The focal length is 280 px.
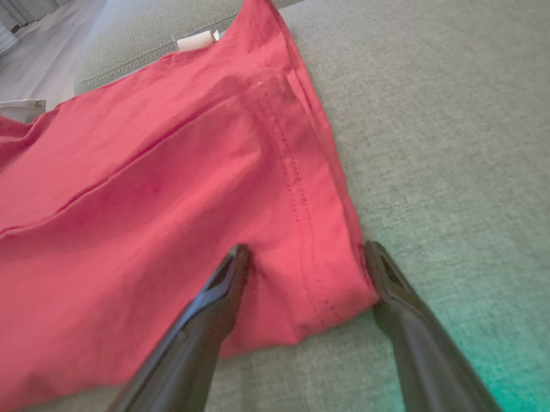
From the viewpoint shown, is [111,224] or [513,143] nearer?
[513,143]

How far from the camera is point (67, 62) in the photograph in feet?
5.707

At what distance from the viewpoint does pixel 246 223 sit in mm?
114

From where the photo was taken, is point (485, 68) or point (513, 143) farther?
point (485, 68)

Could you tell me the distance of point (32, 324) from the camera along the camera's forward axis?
12.2 cm

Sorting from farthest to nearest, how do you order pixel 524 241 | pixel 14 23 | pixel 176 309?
1. pixel 14 23
2. pixel 176 309
3. pixel 524 241

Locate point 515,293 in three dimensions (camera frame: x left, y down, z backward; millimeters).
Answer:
(-70, 25, -73)

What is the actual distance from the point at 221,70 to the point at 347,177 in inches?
4.88

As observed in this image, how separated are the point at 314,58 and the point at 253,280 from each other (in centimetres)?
14.0

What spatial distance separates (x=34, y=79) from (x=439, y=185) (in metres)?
2.329

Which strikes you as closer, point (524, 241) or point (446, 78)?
point (524, 241)

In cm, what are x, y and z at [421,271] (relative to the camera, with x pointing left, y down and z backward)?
(-4.7, 2.1, -8.6)

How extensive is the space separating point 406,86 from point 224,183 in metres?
0.098

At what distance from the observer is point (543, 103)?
10.5cm

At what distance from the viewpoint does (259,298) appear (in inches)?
3.77

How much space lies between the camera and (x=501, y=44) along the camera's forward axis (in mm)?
132

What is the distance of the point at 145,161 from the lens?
5.09 inches

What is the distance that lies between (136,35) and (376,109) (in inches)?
16.91

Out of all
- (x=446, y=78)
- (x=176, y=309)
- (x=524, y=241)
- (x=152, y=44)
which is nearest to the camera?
(x=524, y=241)

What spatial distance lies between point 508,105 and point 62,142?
0.859ft

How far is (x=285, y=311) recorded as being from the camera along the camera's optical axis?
0.293ft

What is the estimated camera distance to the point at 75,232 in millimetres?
137

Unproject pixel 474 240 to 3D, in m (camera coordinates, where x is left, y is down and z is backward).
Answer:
(-0.065, 0.011, -0.085)
